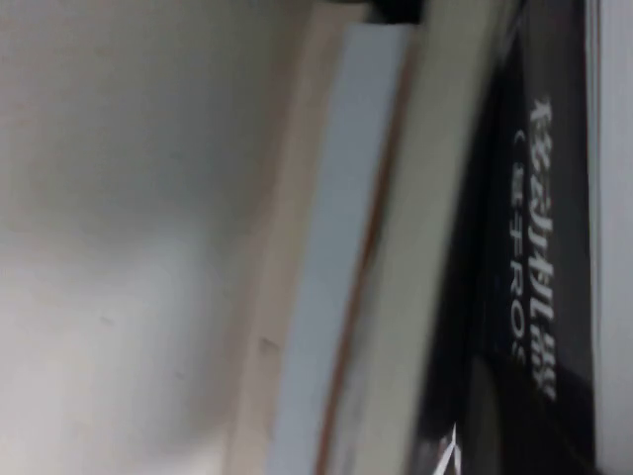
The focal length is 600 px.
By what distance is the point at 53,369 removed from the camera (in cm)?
13.0

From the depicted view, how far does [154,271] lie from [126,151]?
0.107 feet

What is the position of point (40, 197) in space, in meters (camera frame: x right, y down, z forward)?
(-0.053, -0.009, 0.118)

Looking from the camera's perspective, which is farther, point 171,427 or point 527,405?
point 171,427

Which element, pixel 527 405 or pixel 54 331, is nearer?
pixel 527 405

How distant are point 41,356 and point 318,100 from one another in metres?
0.087

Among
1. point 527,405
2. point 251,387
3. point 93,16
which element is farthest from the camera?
point 251,387

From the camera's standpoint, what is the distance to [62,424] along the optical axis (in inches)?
5.33

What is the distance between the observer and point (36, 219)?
0.118 m

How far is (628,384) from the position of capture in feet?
0.265

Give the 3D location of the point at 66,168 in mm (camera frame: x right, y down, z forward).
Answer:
(-50, -16, 122)

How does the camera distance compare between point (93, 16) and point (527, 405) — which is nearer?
point (527, 405)

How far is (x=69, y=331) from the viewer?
13.1 cm

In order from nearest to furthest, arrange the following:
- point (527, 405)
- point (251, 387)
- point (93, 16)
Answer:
1. point (527, 405)
2. point (93, 16)
3. point (251, 387)

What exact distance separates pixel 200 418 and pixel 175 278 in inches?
1.96

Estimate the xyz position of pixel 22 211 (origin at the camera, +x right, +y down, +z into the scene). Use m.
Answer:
(-0.055, -0.007, 0.115)

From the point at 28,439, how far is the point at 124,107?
0.243 ft

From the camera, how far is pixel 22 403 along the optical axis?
124mm

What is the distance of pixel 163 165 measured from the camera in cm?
14.6

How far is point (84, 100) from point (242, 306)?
0.083m

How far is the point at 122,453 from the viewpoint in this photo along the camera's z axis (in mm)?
156

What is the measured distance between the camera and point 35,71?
11.1 centimetres

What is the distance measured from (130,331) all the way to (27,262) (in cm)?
3.7
